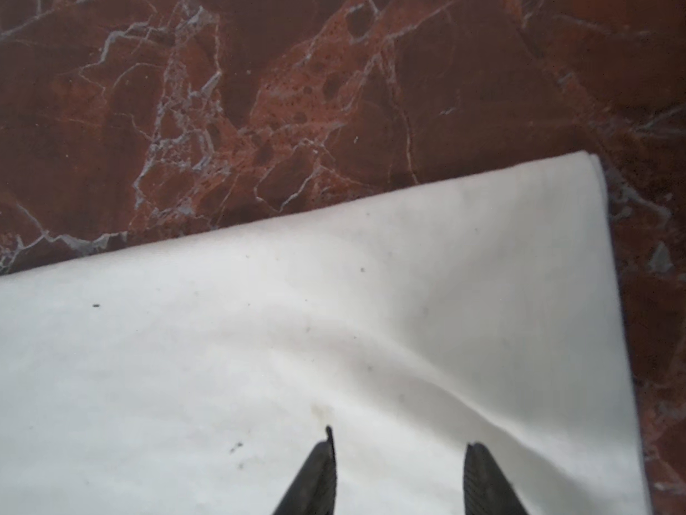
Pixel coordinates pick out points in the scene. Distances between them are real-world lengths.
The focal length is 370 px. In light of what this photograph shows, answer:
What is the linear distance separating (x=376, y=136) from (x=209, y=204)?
0.075m

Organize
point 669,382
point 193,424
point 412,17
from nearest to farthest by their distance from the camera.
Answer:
point 669,382
point 412,17
point 193,424

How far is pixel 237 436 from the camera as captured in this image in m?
0.155

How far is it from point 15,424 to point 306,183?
166 millimetres

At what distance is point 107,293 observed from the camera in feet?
0.579

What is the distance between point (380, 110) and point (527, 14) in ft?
0.198

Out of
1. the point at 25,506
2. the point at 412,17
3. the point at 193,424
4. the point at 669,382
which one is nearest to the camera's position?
the point at 669,382

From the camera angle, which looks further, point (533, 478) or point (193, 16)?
point (193, 16)

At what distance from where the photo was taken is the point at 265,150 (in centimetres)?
15.6

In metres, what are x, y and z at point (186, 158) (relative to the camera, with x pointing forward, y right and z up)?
(0.169, -0.064, 0.039)

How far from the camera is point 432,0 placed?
133 mm

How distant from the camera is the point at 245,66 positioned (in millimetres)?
160

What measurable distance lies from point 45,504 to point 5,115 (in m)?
0.169

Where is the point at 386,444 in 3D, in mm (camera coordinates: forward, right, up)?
(133, 16, -61)

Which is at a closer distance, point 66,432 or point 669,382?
point 669,382

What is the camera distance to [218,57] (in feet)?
0.539

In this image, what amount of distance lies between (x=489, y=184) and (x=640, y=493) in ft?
0.339

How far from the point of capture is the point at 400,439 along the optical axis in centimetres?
13.1

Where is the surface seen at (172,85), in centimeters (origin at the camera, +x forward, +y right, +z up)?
(17.2, -7.2, 7.0)

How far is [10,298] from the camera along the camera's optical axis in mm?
194

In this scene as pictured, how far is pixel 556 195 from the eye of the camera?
0.379 feet

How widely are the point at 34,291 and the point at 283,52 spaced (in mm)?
149

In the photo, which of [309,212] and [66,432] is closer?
[309,212]
